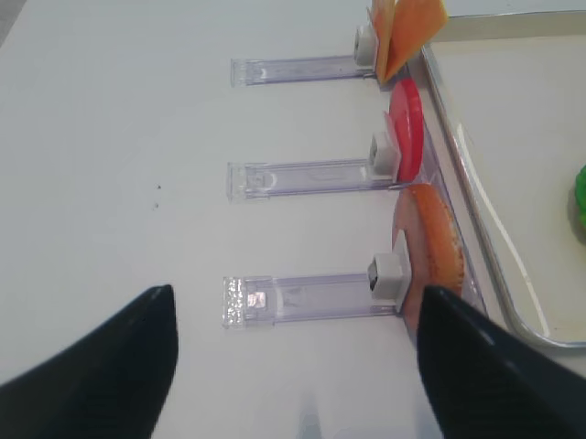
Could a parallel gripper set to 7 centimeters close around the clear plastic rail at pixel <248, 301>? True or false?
true
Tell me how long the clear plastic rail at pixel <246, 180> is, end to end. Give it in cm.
13.5
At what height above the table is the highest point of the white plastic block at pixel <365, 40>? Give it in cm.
4.1
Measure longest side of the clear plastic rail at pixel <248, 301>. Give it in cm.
11.1
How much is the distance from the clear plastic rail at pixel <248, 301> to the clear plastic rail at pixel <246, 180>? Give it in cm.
11.5
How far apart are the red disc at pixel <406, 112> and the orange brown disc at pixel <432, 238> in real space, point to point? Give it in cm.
12.3
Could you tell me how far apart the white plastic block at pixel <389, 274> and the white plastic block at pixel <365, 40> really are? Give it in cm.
26.9
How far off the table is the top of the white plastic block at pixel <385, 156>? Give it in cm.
4.5
